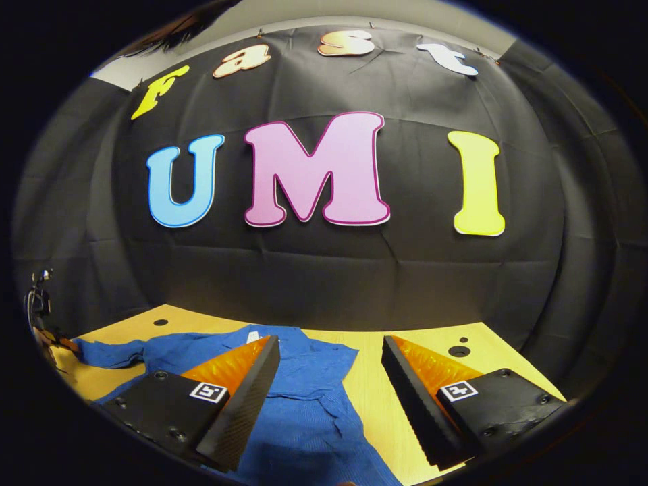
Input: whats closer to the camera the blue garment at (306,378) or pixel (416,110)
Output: The blue garment at (306,378)
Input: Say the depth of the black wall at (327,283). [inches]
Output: 20.5 inches
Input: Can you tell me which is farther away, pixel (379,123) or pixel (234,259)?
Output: Pixel (234,259)
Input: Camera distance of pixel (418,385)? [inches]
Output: 2.8 inches
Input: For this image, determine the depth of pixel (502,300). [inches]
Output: 17.9 inches
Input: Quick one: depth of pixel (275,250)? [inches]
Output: 20.5 inches
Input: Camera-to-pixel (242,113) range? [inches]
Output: 18.8 inches
